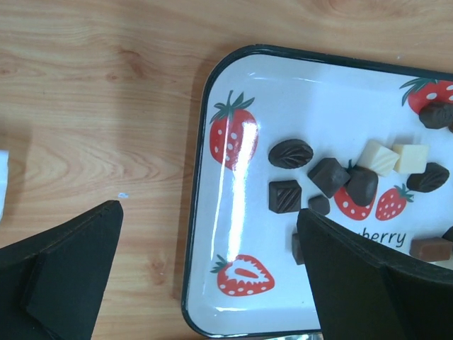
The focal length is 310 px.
<question>how far is the chocolate at (291, 154) in front of gripper along the direction its pointing
In cm, please. Reply in plain English.</question>
<answer>9.5 cm or so.</answer>
<question>Would the gripper still be short of the strawberry-printed white tray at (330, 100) after advancing 30 cm in the direction it points?</question>
<answer>No</answer>
<question>Side of the strawberry-printed white tray with respect to the end effector: left or right? Reply in plain English.</question>
<answer>Right, judging by the image.</answer>
